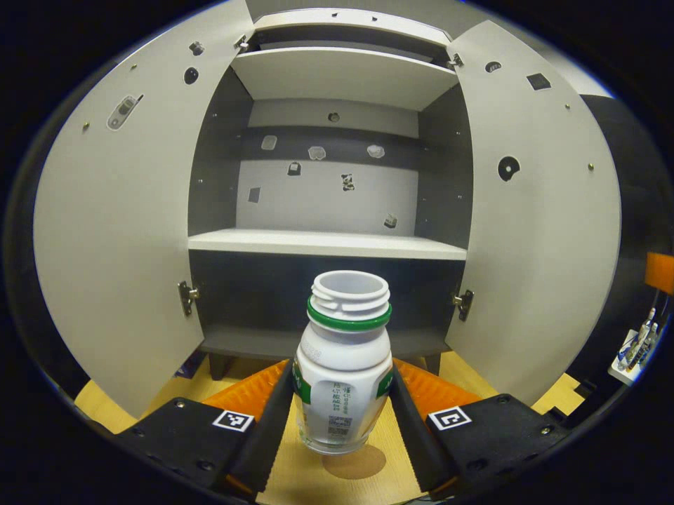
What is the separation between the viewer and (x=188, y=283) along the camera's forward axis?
281mm

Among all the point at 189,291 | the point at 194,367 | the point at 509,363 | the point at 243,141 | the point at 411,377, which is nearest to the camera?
the point at 411,377

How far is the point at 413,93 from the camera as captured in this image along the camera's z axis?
0.413 metres

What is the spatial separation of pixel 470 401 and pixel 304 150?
2.019 ft

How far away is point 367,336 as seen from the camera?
0.088 m

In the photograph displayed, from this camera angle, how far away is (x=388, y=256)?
0.314 metres

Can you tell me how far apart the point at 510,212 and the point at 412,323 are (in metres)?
0.317

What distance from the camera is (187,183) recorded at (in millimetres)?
260

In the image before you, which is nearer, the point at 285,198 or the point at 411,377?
the point at 411,377

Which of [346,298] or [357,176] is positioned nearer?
[346,298]

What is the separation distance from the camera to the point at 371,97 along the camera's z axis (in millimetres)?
473

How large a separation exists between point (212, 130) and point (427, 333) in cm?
61.3

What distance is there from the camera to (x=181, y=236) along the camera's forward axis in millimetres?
263

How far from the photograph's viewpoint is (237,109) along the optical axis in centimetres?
39.6

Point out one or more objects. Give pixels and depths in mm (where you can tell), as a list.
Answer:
- table [314,484]
- low dark shelf [258,345]: 331 mm
- bottle [344,365]: 86 mm
- white shelf [328,244]: 328 mm

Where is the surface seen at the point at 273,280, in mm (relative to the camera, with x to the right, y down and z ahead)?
(-165, 84, 562)

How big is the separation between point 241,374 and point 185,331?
206mm

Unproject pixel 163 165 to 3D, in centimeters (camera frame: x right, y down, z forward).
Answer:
(-21.3, -12.2, 19.3)
